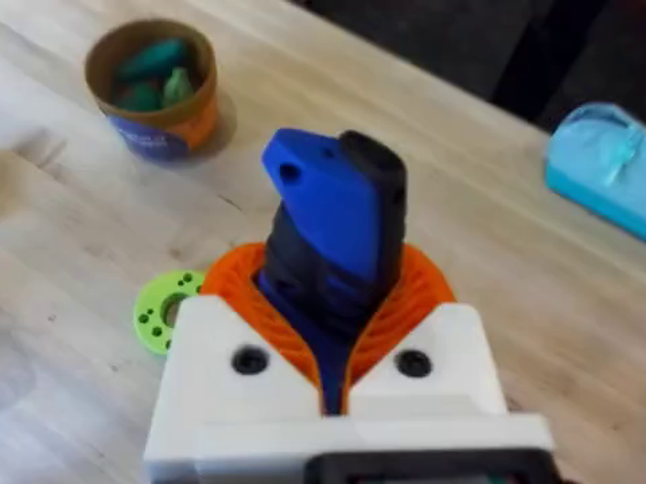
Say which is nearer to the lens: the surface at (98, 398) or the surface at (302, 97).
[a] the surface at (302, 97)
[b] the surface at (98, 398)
[b] the surface at (98, 398)
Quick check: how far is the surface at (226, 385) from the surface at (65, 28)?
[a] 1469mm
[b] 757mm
[b] 757mm
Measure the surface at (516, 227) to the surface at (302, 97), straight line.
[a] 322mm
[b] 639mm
[a] 322mm
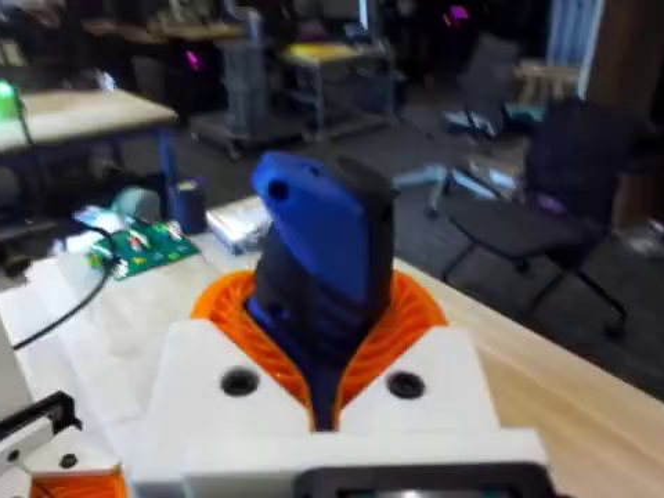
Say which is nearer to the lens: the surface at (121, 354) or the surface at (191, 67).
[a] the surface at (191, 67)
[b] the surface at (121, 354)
[b] the surface at (121, 354)
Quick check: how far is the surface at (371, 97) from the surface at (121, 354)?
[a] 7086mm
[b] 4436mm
[b] 4436mm
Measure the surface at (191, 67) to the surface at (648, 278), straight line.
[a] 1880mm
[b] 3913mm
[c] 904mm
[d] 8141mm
[b] 3913mm
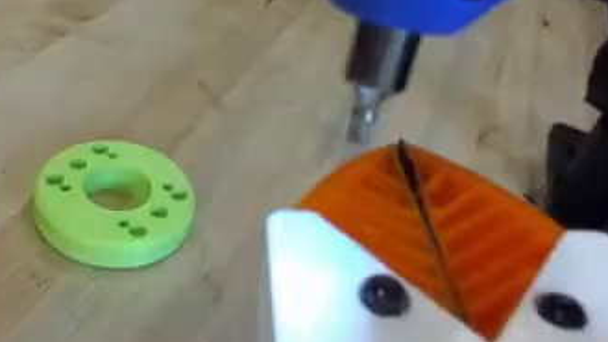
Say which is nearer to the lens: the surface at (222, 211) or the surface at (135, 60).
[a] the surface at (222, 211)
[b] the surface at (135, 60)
[a] the surface at (222, 211)
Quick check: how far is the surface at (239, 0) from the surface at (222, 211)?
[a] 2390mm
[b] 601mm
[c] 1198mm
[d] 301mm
[d] 301mm
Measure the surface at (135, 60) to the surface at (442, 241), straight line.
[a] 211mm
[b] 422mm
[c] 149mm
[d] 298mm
[b] 422mm
